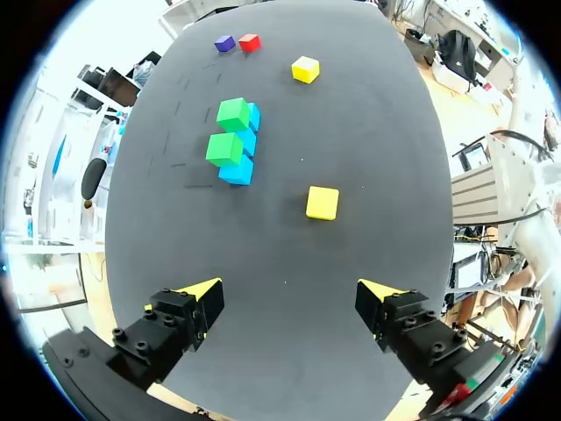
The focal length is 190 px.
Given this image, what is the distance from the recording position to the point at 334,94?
0.738ft

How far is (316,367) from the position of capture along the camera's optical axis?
196 millimetres

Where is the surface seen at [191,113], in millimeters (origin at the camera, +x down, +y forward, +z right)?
(-177, 257, -172)

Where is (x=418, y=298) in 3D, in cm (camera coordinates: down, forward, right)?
(3.9, 6.3, 6.0)

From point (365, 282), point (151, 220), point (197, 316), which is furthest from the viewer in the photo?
point (151, 220)

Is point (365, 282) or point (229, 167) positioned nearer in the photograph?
point (365, 282)

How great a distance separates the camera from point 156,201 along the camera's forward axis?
0.25m

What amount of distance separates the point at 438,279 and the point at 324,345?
18.4 cm

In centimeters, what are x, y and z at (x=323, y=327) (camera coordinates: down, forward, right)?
(14.5, 20.2, 4.3)

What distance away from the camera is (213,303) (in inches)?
3.47

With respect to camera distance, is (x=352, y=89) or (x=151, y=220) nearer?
(x=352, y=89)

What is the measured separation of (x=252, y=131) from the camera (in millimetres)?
215

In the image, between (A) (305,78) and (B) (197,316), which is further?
(A) (305,78)

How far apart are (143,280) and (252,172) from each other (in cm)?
28.3

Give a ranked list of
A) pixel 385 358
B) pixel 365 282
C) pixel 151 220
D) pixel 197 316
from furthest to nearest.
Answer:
pixel 151 220, pixel 385 358, pixel 365 282, pixel 197 316

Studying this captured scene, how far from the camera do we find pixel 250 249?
0.22 meters

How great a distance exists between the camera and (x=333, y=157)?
218 mm

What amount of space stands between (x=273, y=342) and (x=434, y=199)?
0.29m

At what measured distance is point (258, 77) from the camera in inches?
9.65

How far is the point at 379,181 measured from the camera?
20.8 cm

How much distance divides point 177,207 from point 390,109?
13.91 inches

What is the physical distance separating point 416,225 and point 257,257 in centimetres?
20.9

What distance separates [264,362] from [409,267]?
245mm
